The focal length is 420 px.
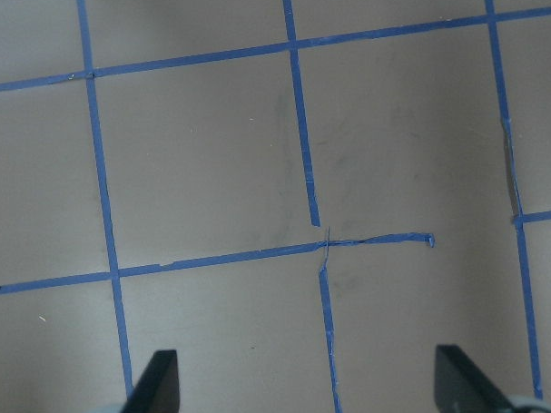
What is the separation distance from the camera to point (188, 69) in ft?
1.621

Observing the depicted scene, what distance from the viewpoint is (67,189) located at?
1.629ft

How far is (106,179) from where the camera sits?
1.629 feet

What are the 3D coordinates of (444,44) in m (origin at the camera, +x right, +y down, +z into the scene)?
(0.197, -0.190, 0.493)

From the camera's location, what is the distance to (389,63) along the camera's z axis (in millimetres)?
494

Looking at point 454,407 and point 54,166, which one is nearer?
point 454,407

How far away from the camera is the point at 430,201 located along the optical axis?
1.631 ft

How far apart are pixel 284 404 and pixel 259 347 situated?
0.245 feet

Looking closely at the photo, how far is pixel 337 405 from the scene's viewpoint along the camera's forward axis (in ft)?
1.644

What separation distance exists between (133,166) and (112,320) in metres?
0.185

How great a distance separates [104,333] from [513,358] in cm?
48.5

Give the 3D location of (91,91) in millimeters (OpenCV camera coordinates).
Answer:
(-217, -136, 494)

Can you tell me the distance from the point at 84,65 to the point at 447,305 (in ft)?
1.680

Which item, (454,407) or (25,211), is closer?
(454,407)

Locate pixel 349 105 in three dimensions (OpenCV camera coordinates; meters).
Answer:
(0.086, -0.118, 0.495)

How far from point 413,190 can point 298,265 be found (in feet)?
0.531

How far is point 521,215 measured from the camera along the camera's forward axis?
19.58 inches

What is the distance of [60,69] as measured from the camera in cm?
49.4

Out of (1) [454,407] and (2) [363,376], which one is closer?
(1) [454,407]

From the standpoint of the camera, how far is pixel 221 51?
49.4cm

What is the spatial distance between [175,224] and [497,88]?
16.17 inches
